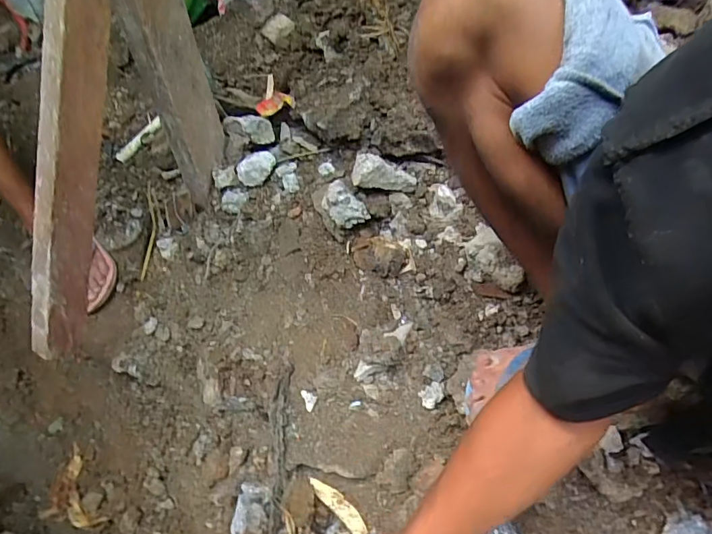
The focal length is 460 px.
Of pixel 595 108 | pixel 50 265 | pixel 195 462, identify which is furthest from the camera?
pixel 195 462

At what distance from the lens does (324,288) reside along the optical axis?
0.732m

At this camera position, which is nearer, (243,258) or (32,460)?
(243,258)

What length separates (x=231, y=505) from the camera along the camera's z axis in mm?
720

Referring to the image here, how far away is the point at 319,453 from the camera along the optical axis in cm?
65.5

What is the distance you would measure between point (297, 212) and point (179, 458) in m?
0.487

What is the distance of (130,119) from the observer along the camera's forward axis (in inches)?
43.07

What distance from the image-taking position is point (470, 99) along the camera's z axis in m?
0.345

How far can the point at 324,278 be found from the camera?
0.733m

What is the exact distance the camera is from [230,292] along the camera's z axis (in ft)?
2.629

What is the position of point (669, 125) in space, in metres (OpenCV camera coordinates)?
(0.135, -0.061, 0.199)

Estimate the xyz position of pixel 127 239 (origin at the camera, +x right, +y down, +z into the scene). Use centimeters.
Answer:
(-47.7, -5.8, 95.6)

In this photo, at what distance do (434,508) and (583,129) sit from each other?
0.319 m

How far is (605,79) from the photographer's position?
0.988 ft

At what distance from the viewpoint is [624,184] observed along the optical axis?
0.725 feet

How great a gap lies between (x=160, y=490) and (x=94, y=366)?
0.282 metres

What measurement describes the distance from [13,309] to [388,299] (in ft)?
3.031

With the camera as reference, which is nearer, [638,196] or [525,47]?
[638,196]

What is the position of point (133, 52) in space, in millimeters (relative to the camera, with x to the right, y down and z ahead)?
(-312, -301, 644)

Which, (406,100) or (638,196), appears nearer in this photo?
(638,196)

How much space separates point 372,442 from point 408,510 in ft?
0.307

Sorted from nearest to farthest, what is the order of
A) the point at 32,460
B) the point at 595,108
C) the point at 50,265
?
1. the point at 595,108
2. the point at 50,265
3. the point at 32,460

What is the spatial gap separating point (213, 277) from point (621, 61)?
684 millimetres
